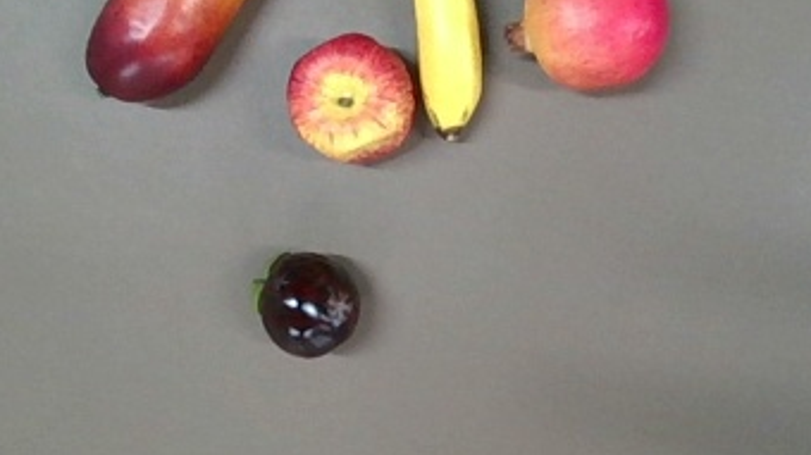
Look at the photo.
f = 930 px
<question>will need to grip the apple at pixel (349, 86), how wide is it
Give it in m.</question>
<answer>Roughly 0.071 m.</answer>
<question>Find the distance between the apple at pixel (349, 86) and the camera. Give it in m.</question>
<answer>Roughly 0.502 m.</answer>
